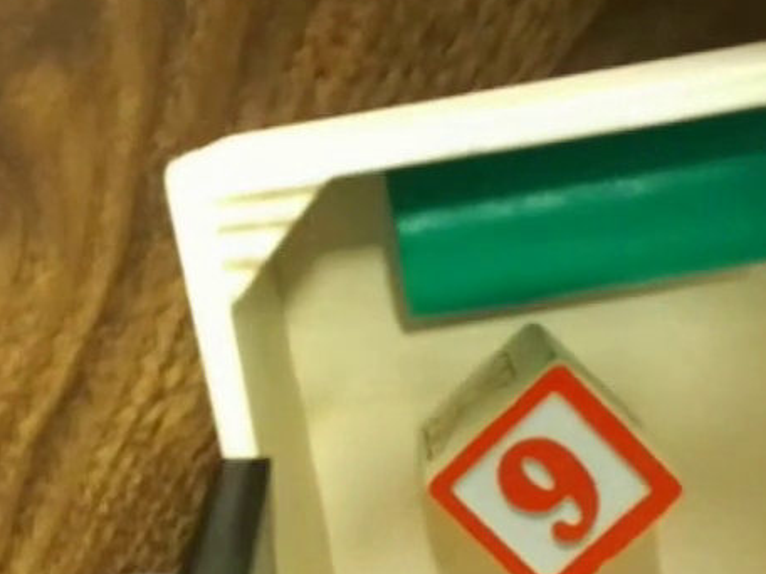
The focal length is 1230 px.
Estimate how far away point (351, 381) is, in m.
0.22
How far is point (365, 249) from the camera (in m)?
0.21
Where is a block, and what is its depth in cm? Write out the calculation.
Location: (550, 484)
Endpoints: (467, 541), (617, 399)
Apparent size = √((617 - 467)² + (541 - 399)²) = 207 px
Real size ≈ 3.3 cm
Depth = focal length · real size / apparent size = 1230 · 3.3 / 207 = 19.6 cm
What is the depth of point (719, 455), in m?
0.22
